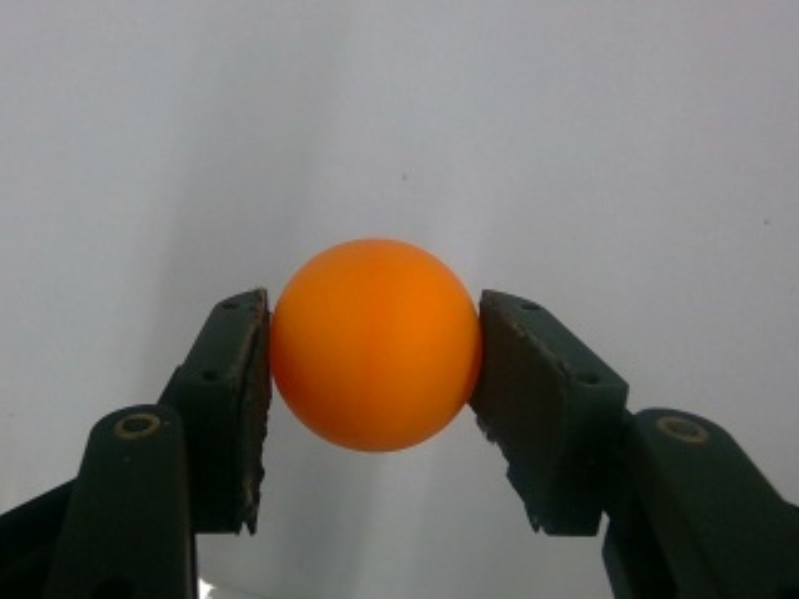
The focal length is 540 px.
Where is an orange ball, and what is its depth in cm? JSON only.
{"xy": [375, 333], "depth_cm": 8.2}
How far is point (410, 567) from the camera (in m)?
0.199
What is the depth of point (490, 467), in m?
0.198
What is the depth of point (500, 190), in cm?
21.1
